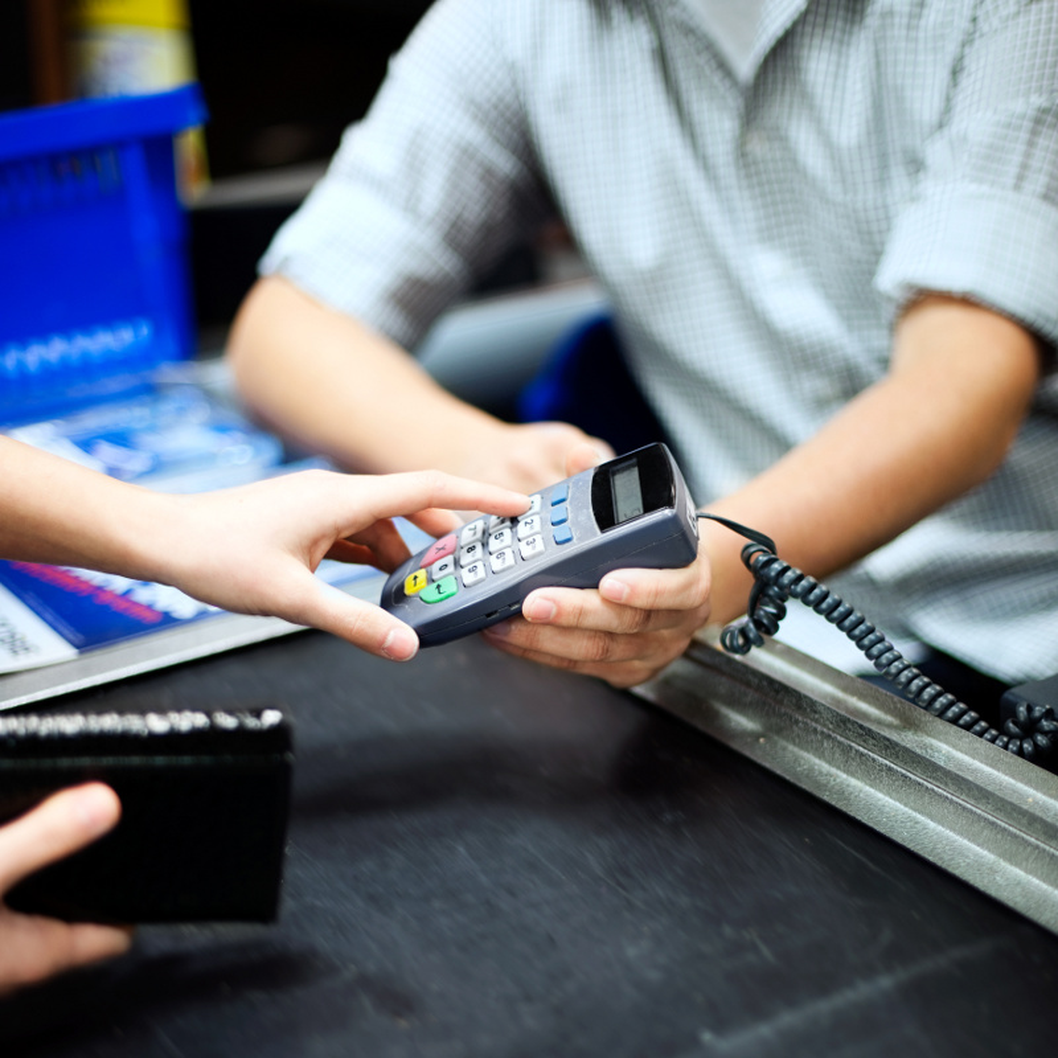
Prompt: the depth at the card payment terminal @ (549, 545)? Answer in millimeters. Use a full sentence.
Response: From the lens, the card payment terminal @ (549, 545) is about 741mm away.

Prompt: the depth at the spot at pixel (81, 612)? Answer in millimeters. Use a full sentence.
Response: From the lens, the spot at pixel (81, 612) is about 860mm away.

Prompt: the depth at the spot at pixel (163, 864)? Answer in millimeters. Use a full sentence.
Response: From the lens, the spot at pixel (163, 864) is about 612mm away.

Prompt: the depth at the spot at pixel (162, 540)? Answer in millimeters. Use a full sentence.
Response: From the lens, the spot at pixel (162, 540) is about 744mm away.

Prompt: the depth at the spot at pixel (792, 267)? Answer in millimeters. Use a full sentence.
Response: From the lens, the spot at pixel (792, 267) is about 1040mm away.

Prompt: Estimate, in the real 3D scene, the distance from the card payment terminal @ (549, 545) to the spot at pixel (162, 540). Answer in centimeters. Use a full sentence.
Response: The 3D distance between the card payment terminal @ (549, 545) and the spot at pixel (162, 540) comes to 17.0cm.

